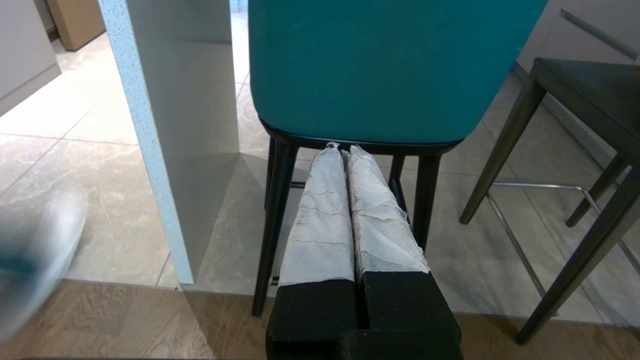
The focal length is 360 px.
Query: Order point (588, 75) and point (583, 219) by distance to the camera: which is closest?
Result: Point (588, 75)
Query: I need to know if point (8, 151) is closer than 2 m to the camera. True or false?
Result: True
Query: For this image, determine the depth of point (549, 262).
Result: 1.10 m
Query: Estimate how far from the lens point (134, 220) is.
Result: 1.08 m
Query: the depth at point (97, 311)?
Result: 0.85 m
